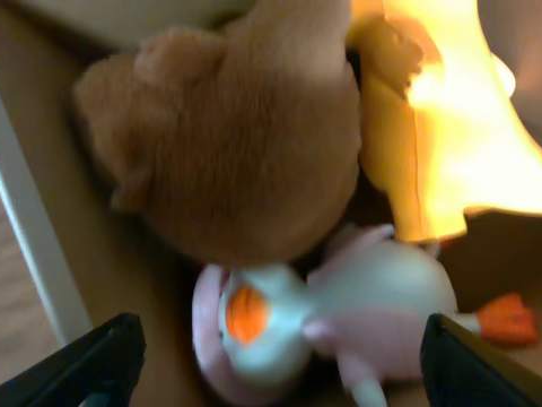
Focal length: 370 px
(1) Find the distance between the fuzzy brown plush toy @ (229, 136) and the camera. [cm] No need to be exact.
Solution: 11
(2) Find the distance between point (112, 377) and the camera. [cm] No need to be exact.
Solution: 8
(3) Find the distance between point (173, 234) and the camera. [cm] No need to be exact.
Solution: 12
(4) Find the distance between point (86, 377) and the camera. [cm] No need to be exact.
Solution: 7
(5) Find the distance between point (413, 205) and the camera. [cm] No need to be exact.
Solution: 13
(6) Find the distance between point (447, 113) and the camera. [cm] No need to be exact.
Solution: 12
